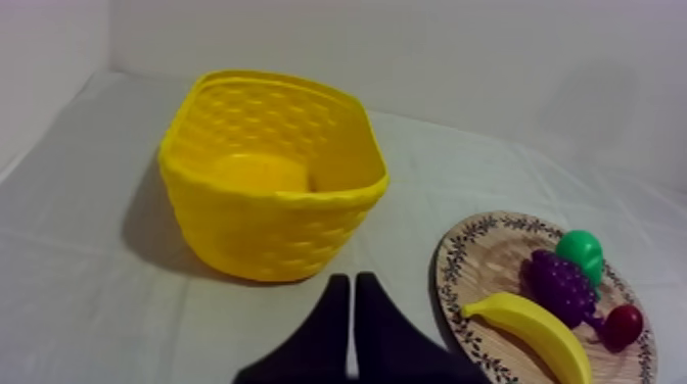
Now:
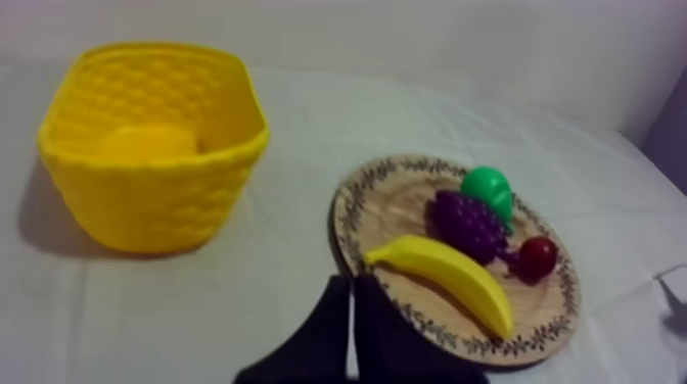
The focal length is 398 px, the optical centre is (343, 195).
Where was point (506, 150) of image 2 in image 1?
[600, 215]
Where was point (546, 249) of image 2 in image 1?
[634, 318]
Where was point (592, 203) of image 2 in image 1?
[676, 274]
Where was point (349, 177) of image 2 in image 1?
[451, 229]
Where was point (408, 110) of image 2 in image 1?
[510, 167]
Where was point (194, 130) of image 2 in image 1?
[306, 165]
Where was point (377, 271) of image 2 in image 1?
[471, 324]
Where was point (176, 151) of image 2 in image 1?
[287, 183]
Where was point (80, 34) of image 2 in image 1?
[194, 55]
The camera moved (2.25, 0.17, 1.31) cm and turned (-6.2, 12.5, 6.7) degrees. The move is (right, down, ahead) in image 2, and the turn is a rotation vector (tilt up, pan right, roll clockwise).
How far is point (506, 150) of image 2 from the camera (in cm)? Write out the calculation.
In image 1: (600, 215)
Lens distortion: too large to triangulate
Estimated depth ≈ 69.4 cm
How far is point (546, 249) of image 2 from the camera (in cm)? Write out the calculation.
In image 1: (634, 318)
Lens distortion: too large to triangulate
Estimated depth ≈ 41.1 cm
